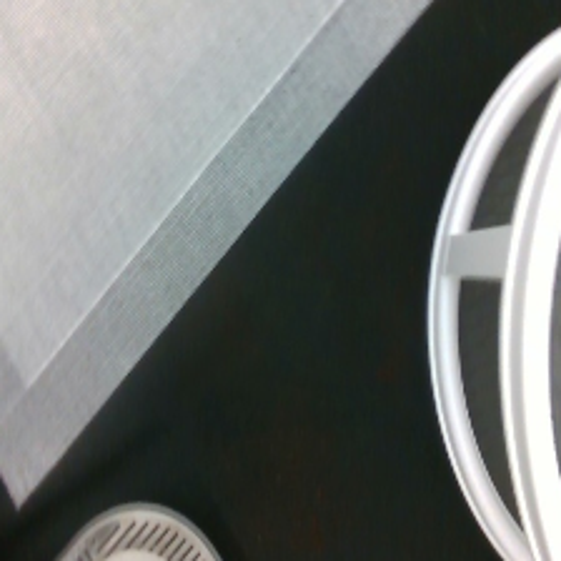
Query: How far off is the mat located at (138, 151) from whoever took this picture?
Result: 46.3 cm.
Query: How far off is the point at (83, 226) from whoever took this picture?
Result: 46.1 cm.
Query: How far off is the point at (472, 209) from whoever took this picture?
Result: 44.6 cm.
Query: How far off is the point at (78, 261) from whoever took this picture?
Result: 46.1 cm.
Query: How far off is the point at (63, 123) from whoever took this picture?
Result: 46.2 cm.
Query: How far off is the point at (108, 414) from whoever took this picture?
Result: 46.0 cm.
